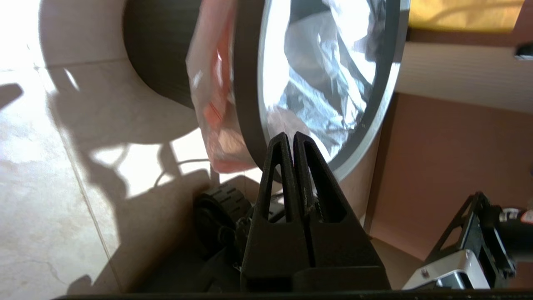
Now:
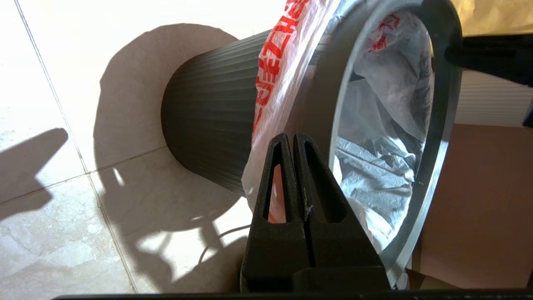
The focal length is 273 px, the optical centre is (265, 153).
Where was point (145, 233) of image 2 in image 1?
[99, 144]
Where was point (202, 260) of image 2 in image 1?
[158, 183]
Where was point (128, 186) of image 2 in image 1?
[83, 92]
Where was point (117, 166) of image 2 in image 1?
[70, 68]
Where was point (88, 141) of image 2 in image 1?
[37, 33]
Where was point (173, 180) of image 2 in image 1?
[133, 97]
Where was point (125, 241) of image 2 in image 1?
[77, 149]
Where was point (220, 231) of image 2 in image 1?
[178, 159]
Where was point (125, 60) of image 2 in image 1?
out of view
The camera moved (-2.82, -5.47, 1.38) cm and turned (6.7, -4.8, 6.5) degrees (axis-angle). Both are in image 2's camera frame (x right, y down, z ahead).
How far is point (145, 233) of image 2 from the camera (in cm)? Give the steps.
Same point in image 1: (99, 144)
Lens distortion: small
Without the rotation = (99, 144) rotated by (-6.7, 4.8, -6.5) degrees = (130, 193)
Parallax in y = 193 − 233 = -40 px
Pixels from centre = 193 − 153 = 40 px
Depth = (focal length × move down − pixels from centre × move ahead) ÷ parallax = (273 × (-5.47) − 40 × 1.38) ÷ (-40) = (-1493.31 − 55.2) ÷ (-40) = -1548.51 ÷ (-40) = 38.7 cm
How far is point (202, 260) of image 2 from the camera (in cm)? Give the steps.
Same point in image 1: (158, 183)
Lens distortion: small
Without the rotation = (158, 183) rotated by (-6.7, 4.8, -6.5) degrees = (187, 225)
Parallax in y = 225 − 260 = -35 px
Pixels from centre = 225 − 153 = 72 px
Depth = (focal length × move down − pixels from centre × move ahead) ÷ parallax = (273 × (-5.47) − 72 × 1.38) ÷ (-35) = (-1493.31 − 99.36) ÷ (-35) = -1592.67 ÷ (-35) = 45.5 cm
